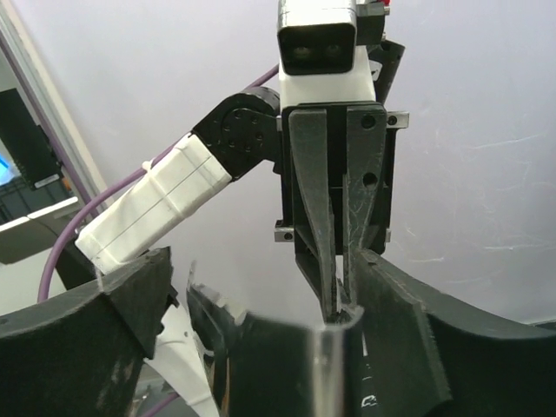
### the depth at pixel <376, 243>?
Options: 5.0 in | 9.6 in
9.6 in

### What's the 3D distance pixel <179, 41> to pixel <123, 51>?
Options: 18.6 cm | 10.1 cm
10.1 cm

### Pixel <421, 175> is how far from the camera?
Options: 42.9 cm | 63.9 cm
63.9 cm

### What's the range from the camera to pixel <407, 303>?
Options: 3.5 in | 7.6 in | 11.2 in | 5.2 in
3.5 in

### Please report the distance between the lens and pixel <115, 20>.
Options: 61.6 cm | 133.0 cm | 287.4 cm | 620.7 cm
61.6 cm

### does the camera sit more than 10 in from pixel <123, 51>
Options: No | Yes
Yes

